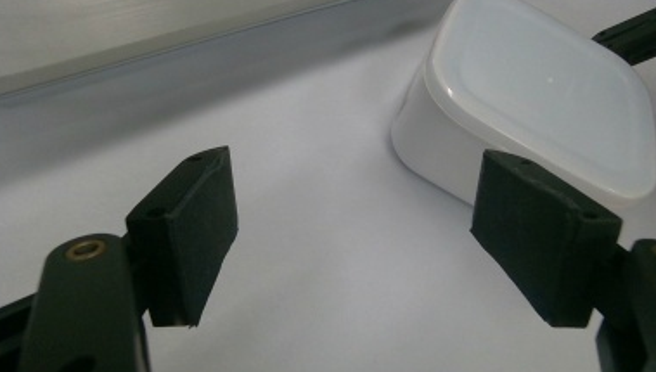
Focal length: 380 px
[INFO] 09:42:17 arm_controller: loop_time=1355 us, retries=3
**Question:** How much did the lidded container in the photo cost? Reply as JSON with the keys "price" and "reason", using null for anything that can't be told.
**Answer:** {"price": null, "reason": "The photo doesn't show what the container cost."}

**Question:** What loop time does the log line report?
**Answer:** The log line reports a loop time of 1355 us.

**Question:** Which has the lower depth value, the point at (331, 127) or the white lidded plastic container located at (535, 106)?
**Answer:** white lidded plastic container located at (535, 106)

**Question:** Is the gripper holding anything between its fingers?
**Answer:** No, nothing.

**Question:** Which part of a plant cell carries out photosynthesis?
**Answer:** Photosynthesis takes place in the chloroplasts.

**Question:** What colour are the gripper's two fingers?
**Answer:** Black or very dark

